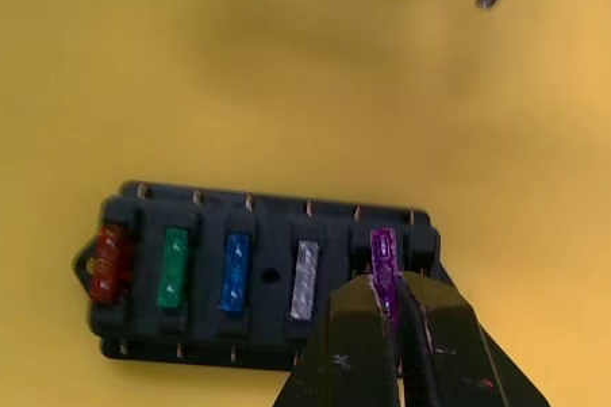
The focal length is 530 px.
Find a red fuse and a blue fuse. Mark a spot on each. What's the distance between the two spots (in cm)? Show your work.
Red fuse: at (110, 256), depth ~ 12.6 cm
Blue fuse: at (238, 246), depth ~ 12.9 cm
Gap across the image ~ 3.0 cm
Depth gap = 12.9 - 12.6 = 0.3 cm
Distance = sqrt(gap across the image**2 + depth gap**2) = sqrt(3.0**2 + 0.3**2) = 3.0 cm
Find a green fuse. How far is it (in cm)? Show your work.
Position in the image: (172, 279)
Edges: (169, 307), (178, 229)
Span in the image = sqrt((178 - 169)**2 + (307 - 229)**2) = 79 px
True span ~ 1.9 cm
Distance from the camera = focal length * true span / span in the image = 530 * 1.9 / 79 = 12.7 cm
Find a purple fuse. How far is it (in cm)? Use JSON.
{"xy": [383, 240], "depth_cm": 10.7}
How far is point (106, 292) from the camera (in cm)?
12.4
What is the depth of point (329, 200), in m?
0.145
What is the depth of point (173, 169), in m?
0.151
